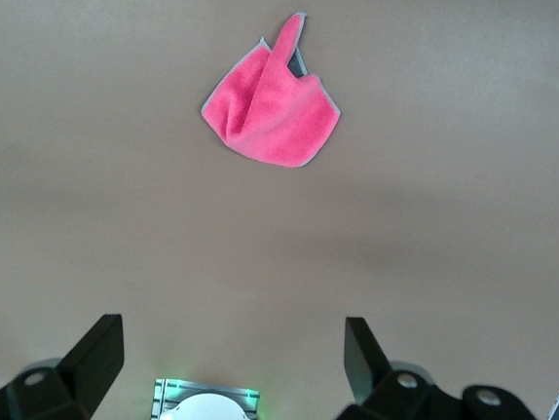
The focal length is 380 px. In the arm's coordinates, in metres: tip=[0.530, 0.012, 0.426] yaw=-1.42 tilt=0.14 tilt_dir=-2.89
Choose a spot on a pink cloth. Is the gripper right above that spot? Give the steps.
Pink cloth: pixel (276, 117)
Spot straight below the gripper: (248, 155)
Offset right in the picture ≈ 0.039 m
Offset up in the picture ≈ 0.060 m
Picture right, in the arm's axes = (cos(yaw), sin(yaw)) = (cos(-1.42), sin(-1.42)) = (0.150, -0.989)
Picture up, in the arm's axes = (-sin(yaw), cos(yaw)) = (0.989, 0.150)
Move = offset right · picture right + offset up · picture up = 0.039 · (0.150, -0.989) + 0.060 · (0.989, 0.150) = (0.065, -0.030) m
Goal = tip + move = (0.530, 0.012) + (0.065, -0.030) = (0.595, -0.018) m
Distance to move = √(0.065² + (-0.030)²) = 0.072 m
Lined up (within 0.02 m)? 0.072 ≥ 0.02, so no
